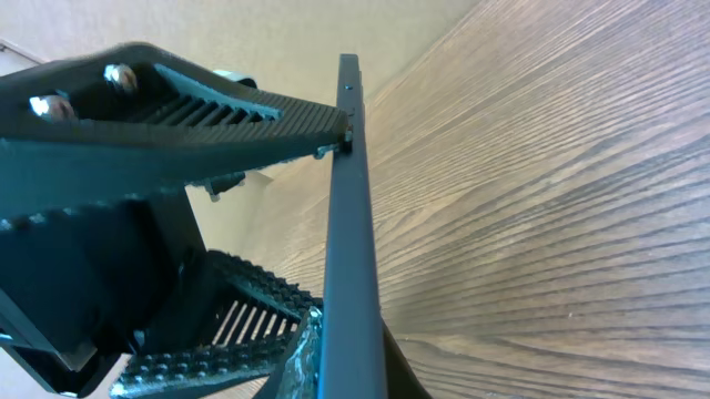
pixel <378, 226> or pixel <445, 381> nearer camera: Pixel <445, 381>
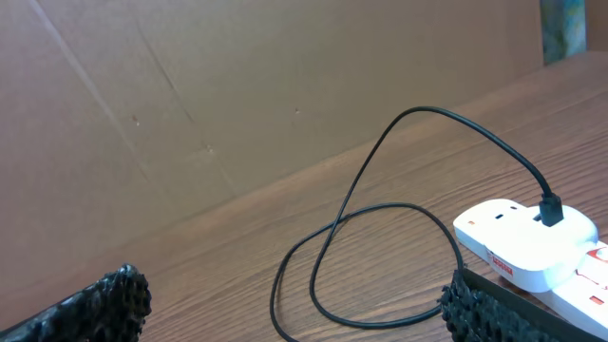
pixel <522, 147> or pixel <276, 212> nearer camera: Pixel <522, 147>
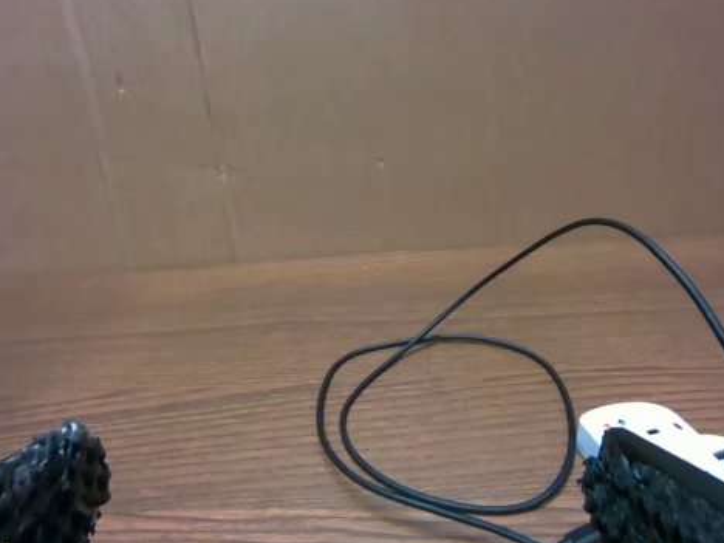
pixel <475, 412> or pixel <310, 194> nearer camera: Pixel <475, 412>
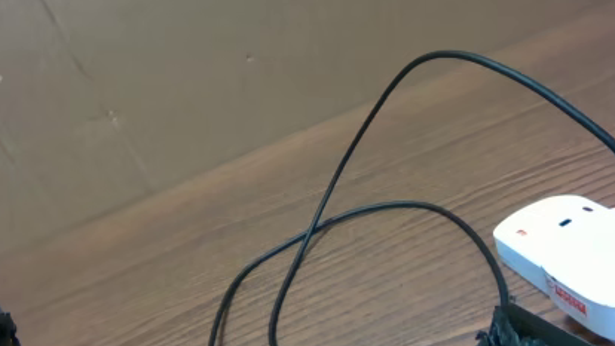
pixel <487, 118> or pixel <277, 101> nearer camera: Pixel <487, 118>
